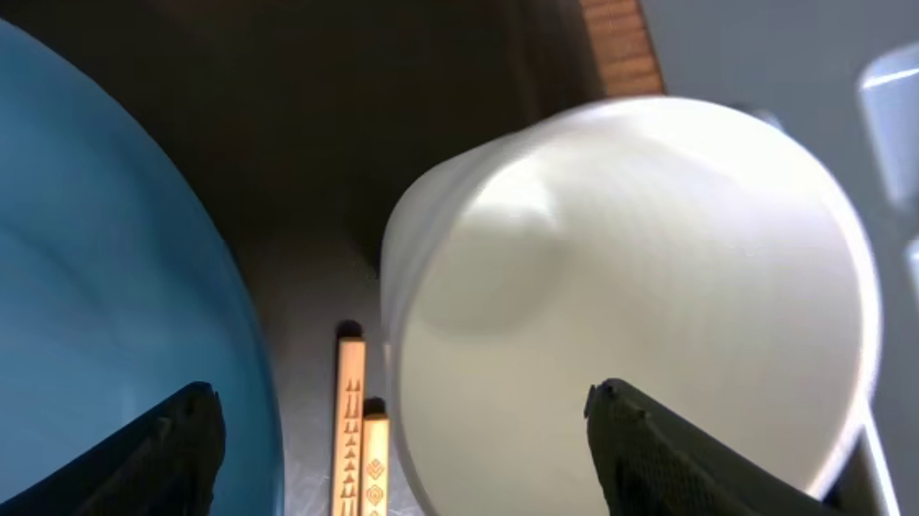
Query: Is the gripper's horizontal pixel coordinate larger or smaller than the white cup at (729, 262)'s, when x is measured from the right edge of the camera image?
Result: larger
Query: As the wrist camera sees it, which direction, left or right, brings the gripper toward contact with the white cup at (729, 262)?
Result: right
